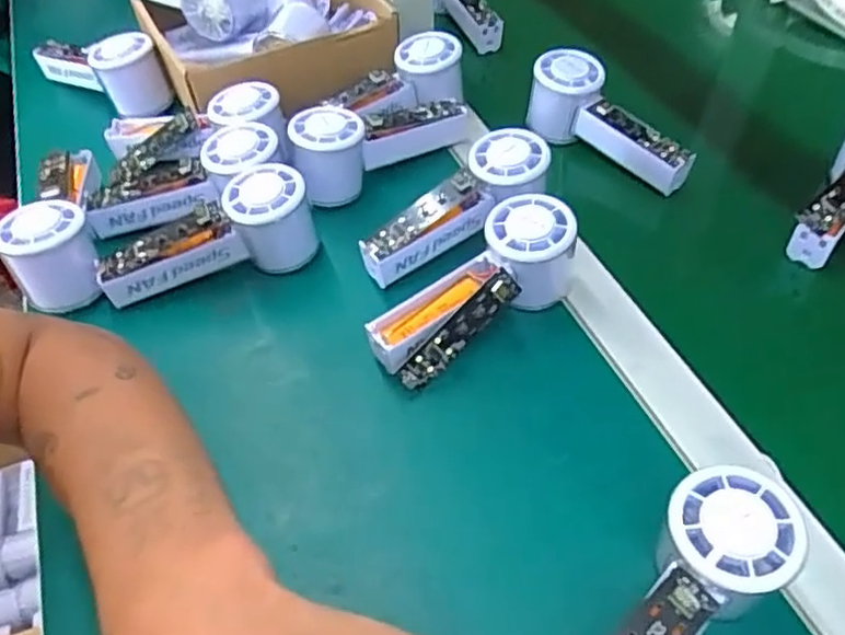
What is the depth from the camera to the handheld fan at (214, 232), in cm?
48.6
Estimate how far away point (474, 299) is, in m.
0.422
